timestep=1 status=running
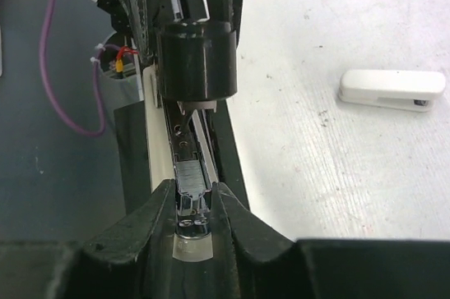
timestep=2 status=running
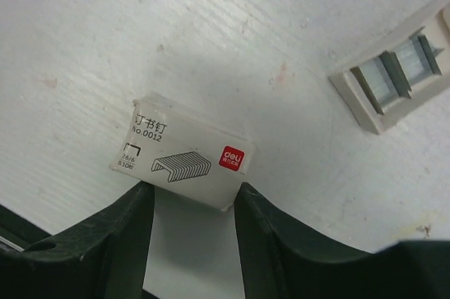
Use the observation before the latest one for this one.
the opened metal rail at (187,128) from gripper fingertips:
28 mm
